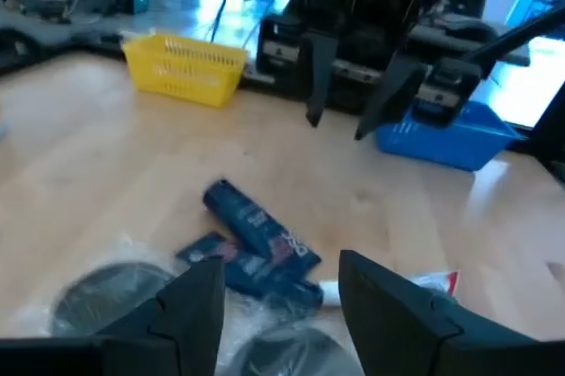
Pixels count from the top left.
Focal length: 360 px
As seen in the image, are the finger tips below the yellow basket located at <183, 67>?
yes

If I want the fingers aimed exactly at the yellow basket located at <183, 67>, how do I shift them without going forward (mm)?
left by 93 mm, then up by 62 mm

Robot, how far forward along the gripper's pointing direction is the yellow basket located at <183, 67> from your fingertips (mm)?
393 mm

